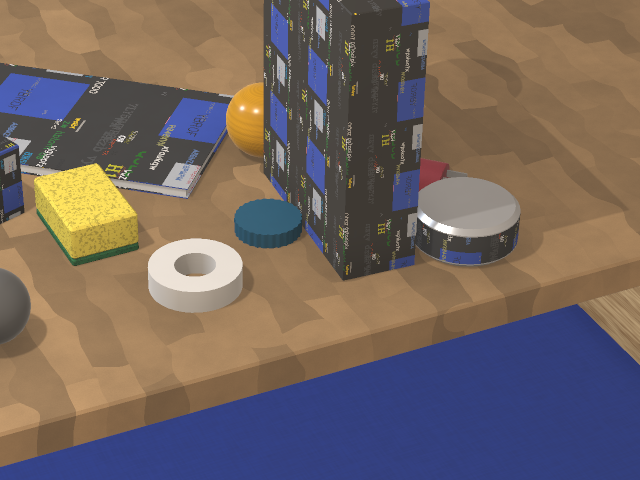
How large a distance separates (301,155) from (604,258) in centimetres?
25.2

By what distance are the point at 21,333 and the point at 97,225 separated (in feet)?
0.367

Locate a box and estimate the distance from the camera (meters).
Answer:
(348, 124), 1.258 meters

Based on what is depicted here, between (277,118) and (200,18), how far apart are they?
0.337 meters

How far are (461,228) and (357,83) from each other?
16.2cm

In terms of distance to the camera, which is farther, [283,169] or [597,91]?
[597,91]

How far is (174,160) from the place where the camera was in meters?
1.462

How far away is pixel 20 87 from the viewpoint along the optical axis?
1563mm

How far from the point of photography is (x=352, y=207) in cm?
130.0

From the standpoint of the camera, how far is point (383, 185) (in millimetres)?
1301

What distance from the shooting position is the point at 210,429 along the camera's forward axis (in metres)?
2.307

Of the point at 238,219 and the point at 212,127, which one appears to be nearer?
the point at 238,219

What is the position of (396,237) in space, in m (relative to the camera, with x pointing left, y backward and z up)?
(-0.059, -1.333, 0.002)

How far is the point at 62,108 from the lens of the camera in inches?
60.32

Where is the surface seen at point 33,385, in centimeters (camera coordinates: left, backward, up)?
(20.2, -122.1, -10.2)

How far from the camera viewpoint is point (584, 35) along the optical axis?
66.63 inches

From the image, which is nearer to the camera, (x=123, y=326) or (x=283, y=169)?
(x=123, y=326)

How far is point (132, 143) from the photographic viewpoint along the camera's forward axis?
148.4cm
